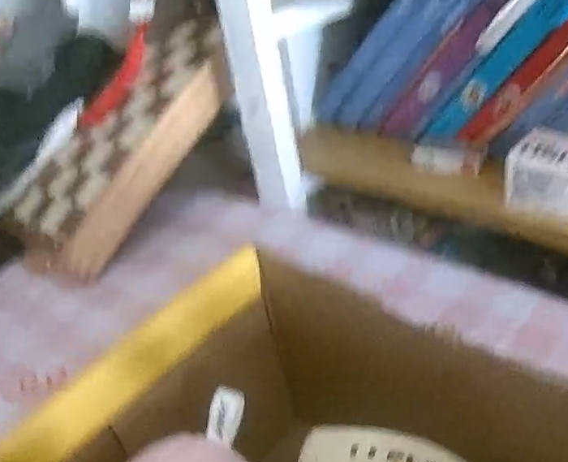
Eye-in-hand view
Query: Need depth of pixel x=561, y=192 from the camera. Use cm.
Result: Approx. 37.2 centimetres
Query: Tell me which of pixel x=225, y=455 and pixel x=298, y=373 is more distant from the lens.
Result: Pixel x=298, y=373
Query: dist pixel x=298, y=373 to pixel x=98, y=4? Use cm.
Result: Approx. 68.6 centimetres
